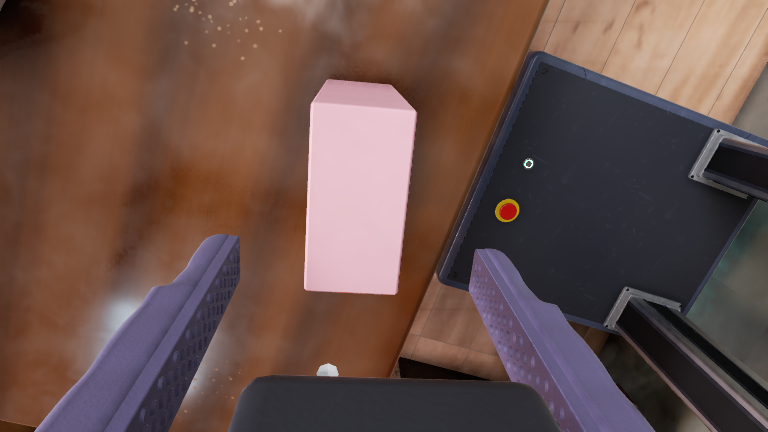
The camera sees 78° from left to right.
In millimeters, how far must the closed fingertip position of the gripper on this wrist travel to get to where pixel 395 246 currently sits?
70

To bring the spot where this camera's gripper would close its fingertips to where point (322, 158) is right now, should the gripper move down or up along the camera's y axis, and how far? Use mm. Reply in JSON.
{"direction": "up", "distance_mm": 43}

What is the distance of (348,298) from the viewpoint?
403mm

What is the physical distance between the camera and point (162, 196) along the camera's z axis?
362mm

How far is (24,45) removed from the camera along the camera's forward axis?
0.321 meters

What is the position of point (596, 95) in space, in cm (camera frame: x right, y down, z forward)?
(38.4, -21.8, 85.9)

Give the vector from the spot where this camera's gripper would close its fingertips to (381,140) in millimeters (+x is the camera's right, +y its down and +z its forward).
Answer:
(8, -51, 50)

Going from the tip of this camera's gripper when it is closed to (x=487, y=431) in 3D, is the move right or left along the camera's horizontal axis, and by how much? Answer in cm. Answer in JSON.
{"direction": "right", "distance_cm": 1.8}

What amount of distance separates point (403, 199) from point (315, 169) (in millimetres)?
44

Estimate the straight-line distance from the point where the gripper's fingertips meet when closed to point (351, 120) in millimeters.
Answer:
75

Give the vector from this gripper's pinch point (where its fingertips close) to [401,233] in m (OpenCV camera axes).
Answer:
(0.018, -0.008, 0.066)

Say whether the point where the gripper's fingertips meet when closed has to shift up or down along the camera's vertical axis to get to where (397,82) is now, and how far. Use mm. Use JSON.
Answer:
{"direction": "up", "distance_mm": 113}

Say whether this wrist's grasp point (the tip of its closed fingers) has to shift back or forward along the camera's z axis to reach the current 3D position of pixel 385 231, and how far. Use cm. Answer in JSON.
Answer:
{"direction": "forward", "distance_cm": 6.5}

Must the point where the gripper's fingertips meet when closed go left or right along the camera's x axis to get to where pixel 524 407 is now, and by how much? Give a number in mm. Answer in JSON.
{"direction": "right", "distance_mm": 23}

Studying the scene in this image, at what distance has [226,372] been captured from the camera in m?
0.420

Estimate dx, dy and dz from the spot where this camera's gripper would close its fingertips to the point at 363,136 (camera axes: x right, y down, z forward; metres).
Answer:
(0.000, -0.053, 0.049)

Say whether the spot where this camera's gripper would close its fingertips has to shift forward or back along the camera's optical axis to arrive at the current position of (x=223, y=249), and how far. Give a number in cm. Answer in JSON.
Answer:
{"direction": "back", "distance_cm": 1.8}

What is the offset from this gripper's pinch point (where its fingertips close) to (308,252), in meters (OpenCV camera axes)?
(-0.028, 0.001, 0.066)

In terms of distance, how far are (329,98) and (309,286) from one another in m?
0.093

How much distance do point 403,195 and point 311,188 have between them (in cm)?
4.4
